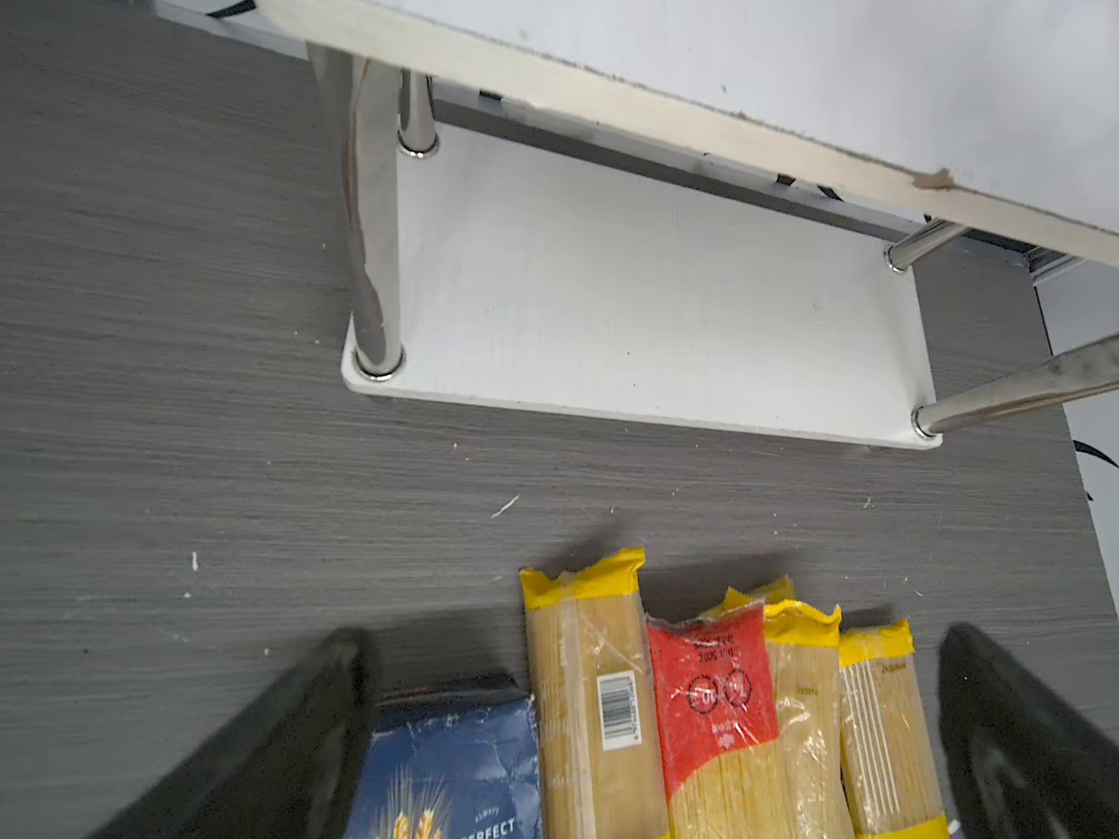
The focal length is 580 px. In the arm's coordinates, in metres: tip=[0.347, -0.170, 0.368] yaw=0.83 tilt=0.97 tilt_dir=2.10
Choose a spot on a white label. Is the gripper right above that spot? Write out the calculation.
White label: at (620, 706)
Spot straight below the gripper: (441, 636)
Offset right in the picture ≈ 0.110 m
Offset up in the picture ≈ -0.037 m
Picture right, in the arm's axes = (cos(yaw), sin(yaw)) = (cos(0.83), sin(0.83)) = (0.675, 0.738)
Picture up, in the arm's axes = (-sin(yaw), cos(yaw)) = (-0.738, 0.675)
Move = offset right × picture right + offset up × picture up = 0.110 × (0.675, 0.738) + (-0.037) × (-0.738, 0.675) = (0.102, 0.056) m
Goal = tip + move = (0.347, -0.170) + (0.102, 0.056) = (0.449, -0.114) m
Distance to move = √(0.102² + 0.056²) = 0.116 m
Lined up (within 0.02 m)? 0.116 ≥ 0.02, so no
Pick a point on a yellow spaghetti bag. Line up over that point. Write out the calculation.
Yellow spaghetti bag: at (585, 619)
Spot straight below the gripper: (441, 636)
Offset right in the picture ≈ 0.087 m
Offset up in the picture ≈ 0.010 m
Picture right, in the arm's axes = (cos(yaw), sin(yaw)) = (cos(0.83), sin(0.83)) = (0.675, 0.738)
Picture up, in the arm's axes = (-sin(yaw), cos(yaw)) = (-0.738, 0.675)
Move = offset right × picture right + offset up × picture up = 0.087 × (0.675, 0.738) + 0.010 × (-0.738, 0.675) = (0.051, 0.071) m
Goal = tip + move = (0.347, -0.170) + (0.051, 0.071) = (0.398, -0.099) m
Distance to move = √(0.051² + 0.071²) = 0.087 m
Lined up to begin with (within 0.02 m)? 0.087 ≥ 0.02, so no
